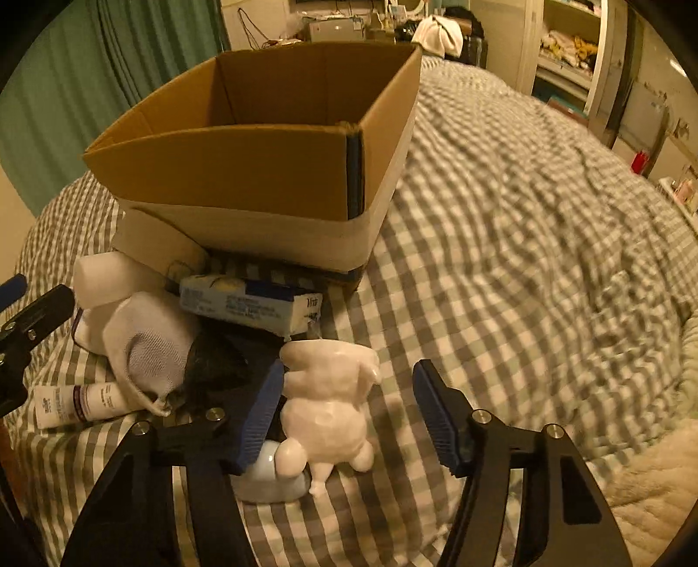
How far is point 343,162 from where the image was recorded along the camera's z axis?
8.2 centimetres

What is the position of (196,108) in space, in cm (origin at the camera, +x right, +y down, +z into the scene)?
(-15.7, -19.0, 19.5)

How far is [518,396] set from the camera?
0.124 metres

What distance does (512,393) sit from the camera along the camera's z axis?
0.125 meters

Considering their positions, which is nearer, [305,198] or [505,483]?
[505,483]

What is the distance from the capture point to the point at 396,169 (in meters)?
0.168

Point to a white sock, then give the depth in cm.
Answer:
(148, 349), 10.6 cm

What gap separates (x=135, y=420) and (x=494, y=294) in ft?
0.865

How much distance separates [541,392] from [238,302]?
184 mm

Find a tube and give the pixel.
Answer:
(78, 403)

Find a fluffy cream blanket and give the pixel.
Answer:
(645, 488)

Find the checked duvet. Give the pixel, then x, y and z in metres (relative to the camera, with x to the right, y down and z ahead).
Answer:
(523, 244), at (0.143, -0.040, 0.185)

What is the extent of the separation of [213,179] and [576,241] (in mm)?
291

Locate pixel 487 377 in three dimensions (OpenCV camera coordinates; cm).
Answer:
(7.7, 4.7, 13.0)

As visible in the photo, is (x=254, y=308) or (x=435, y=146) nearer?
(x=254, y=308)

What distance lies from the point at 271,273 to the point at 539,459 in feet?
0.602

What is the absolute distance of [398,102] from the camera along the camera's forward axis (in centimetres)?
11.6

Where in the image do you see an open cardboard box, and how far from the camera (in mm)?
(244, 170), 94 mm

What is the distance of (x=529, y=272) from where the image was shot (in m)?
0.166

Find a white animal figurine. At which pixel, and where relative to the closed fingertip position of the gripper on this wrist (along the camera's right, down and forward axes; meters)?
[331, 405], offset (-0.009, 0.012, -0.021)

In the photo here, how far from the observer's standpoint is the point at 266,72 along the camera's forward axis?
0.643ft

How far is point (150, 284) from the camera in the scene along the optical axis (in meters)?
0.135

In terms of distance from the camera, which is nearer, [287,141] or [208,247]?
[287,141]
